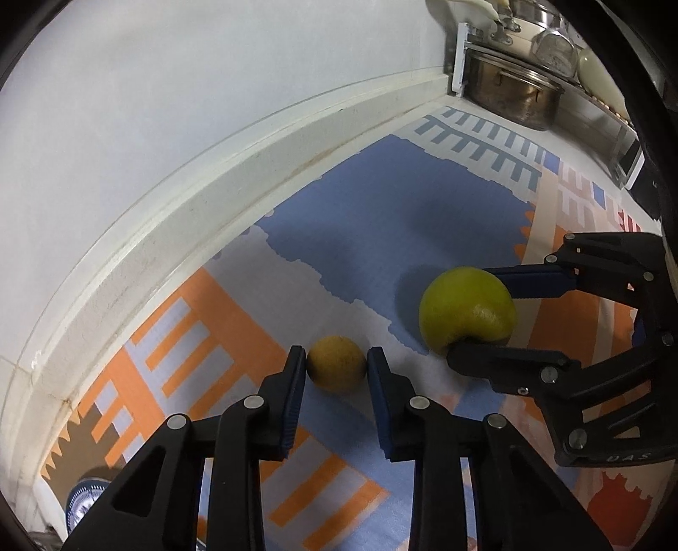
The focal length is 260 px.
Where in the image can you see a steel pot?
[508,93]

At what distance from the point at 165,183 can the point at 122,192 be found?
0.111 ft

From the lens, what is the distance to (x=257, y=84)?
0.504 ft

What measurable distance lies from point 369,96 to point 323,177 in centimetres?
13.5

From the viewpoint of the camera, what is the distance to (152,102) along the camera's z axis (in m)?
0.10

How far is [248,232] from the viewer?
0.606ft

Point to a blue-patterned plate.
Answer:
(82, 504)

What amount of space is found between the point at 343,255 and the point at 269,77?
162 millimetres

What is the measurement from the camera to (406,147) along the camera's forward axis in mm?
240

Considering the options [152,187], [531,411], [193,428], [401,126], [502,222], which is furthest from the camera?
[401,126]

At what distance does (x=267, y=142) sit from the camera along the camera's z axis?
186 mm

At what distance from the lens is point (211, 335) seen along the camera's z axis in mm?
145

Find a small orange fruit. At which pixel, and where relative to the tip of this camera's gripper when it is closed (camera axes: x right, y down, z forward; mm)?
(335,362), offset (0, -1, -17)

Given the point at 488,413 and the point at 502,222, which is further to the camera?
the point at 502,222

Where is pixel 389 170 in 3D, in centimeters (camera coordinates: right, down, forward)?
(4.9, -10.7, 21.7)

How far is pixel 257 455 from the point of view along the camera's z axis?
0.06 m

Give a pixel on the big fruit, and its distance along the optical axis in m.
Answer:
(467, 311), 0.102 m

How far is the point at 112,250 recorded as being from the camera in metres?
0.13

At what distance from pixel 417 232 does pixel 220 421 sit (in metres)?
0.17

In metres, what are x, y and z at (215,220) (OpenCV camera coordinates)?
(-0.095, -0.053, 0.185)
